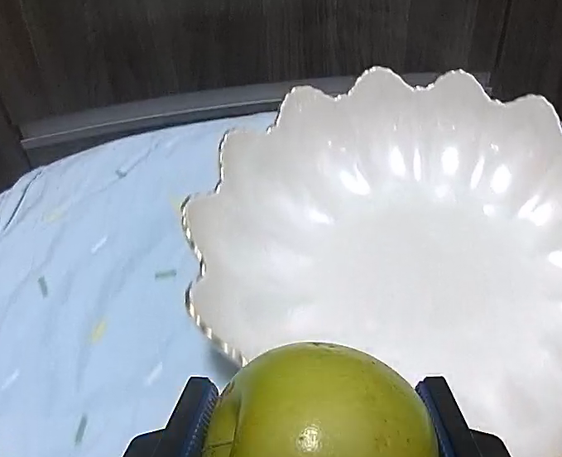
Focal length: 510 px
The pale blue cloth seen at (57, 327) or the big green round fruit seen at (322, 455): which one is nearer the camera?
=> Between the pale blue cloth seen at (57, 327) and the big green round fruit seen at (322, 455), the one that comes first in depth is the big green round fruit.
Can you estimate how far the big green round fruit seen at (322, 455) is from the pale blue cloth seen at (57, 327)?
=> Measured point to point, the pale blue cloth seen at (57, 327) and the big green round fruit seen at (322, 455) are 26.9 centimetres apart.
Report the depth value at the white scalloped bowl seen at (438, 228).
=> The white scalloped bowl seen at (438, 228) lies at roughly 33.3 centimetres from the camera.
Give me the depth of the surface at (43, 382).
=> The camera depth at the surface at (43, 382) is 27.2 centimetres.
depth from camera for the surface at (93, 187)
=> The surface at (93, 187) is at a depth of 38.5 centimetres.
